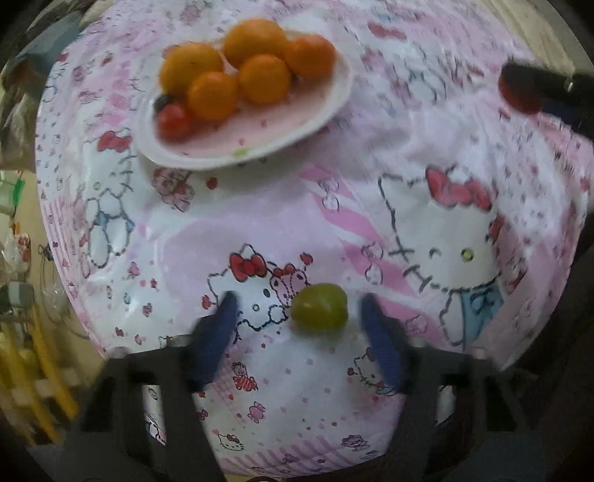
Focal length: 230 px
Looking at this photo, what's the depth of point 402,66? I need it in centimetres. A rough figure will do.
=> Point 402,66 has a depth from the camera of 17 centimetres.
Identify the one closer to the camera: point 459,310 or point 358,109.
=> Out of point 459,310 and point 358,109, closest to the camera is point 459,310.
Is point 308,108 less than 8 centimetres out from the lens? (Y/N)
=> N
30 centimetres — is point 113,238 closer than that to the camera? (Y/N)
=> Y
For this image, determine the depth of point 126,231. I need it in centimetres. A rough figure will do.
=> Relative to the camera, point 126,231 sits at a depth of 14 centimetres.
